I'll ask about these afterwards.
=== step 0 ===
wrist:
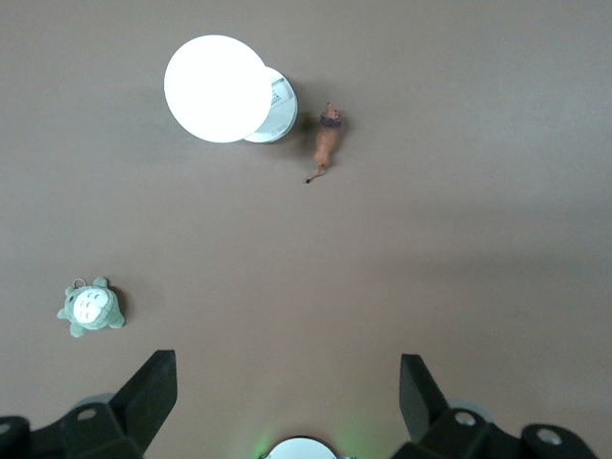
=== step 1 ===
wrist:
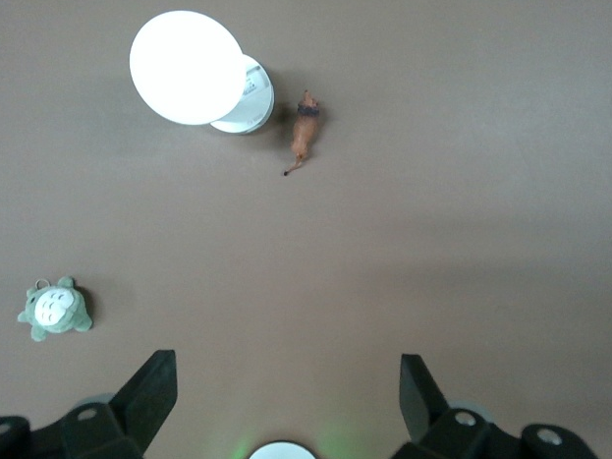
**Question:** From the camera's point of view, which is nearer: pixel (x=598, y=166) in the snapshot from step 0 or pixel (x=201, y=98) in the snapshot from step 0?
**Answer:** Pixel (x=201, y=98) in the snapshot from step 0.

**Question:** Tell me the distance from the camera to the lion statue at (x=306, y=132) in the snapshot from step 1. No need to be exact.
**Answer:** 57 cm.

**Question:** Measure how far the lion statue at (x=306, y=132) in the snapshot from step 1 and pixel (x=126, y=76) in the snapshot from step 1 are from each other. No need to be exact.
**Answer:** 31 cm.

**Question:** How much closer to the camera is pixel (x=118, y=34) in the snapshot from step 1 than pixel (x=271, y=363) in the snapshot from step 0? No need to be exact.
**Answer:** 12 cm.

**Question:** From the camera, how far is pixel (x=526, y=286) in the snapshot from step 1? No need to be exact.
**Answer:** 66 cm.

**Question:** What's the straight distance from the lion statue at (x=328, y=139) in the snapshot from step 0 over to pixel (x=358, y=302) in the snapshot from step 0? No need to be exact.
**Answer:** 29 cm.

